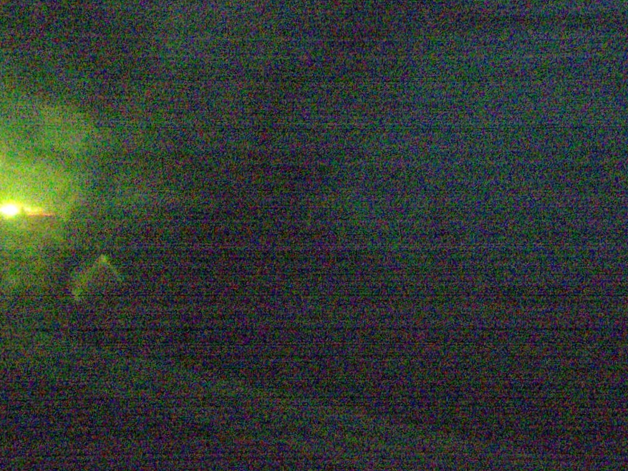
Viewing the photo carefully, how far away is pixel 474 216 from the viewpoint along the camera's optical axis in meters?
7.03

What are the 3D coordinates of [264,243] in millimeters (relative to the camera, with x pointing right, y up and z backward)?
(-538, -86, -7930)

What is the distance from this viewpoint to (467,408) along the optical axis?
17.4 metres

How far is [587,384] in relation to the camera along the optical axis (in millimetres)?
26562

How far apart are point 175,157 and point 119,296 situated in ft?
5.27

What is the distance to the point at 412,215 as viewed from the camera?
8.53m

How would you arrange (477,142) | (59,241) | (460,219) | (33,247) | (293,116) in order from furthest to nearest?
(59,241) → (33,247) → (293,116) → (477,142) → (460,219)

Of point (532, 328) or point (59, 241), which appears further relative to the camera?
point (59, 241)

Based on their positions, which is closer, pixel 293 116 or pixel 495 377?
pixel 293 116

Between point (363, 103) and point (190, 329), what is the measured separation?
293cm

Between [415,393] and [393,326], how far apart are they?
22033mm

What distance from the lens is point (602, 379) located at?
28.5 meters

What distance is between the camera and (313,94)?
8.31 m

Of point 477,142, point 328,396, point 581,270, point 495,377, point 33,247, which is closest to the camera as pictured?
point 581,270

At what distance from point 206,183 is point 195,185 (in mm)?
465

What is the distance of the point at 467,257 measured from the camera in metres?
5.28

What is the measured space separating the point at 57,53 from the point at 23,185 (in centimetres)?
194

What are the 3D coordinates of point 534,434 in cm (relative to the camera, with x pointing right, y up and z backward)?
(497, -432, -1542)

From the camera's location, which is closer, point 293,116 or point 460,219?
point 460,219

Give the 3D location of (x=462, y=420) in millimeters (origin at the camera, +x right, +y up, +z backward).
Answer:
(3408, -4055, -15742)

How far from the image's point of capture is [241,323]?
297 inches

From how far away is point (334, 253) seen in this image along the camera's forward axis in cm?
834

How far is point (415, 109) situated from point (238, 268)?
2.58m
